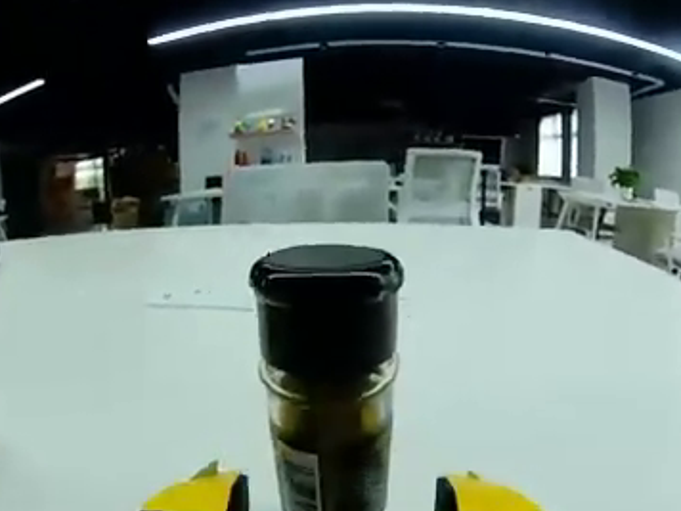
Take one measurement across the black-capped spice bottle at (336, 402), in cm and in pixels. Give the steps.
Real size: about 3.3 cm
Opposite edges: (268, 402), (393, 402)
Size in pixels = 393 - 268 = 125 px
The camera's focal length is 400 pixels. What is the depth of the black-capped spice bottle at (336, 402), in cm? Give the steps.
Distance = focal length * real size / size in pixels = 400 * 3.3 / 125 = 10.6 cm
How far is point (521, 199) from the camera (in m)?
4.791
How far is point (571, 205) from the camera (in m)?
3.717
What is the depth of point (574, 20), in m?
2.766
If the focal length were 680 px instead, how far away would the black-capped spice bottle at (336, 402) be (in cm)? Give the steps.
Distance = focal length * real size / size in pixels = 680 * 3.3 / 125 = 18.0 cm
